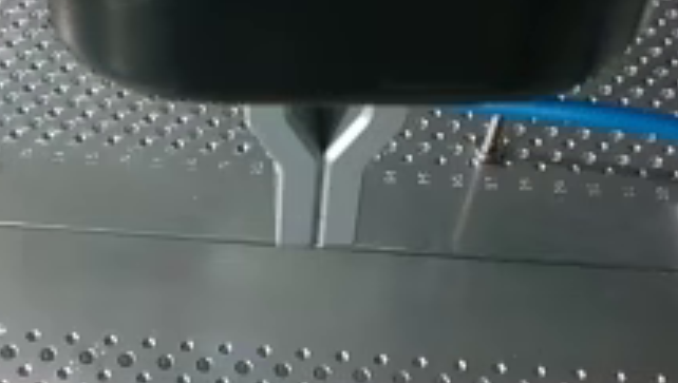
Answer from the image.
In the depth comparison of point [169, 289] and point [207, 118], the closer one is point [169, 289].
In the depth comparison of point [42, 330] and point [473, 178], the closer one is point [42, 330].
In the depth comparison of point [457, 359] and point [647, 64], the closer one is point [457, 359].
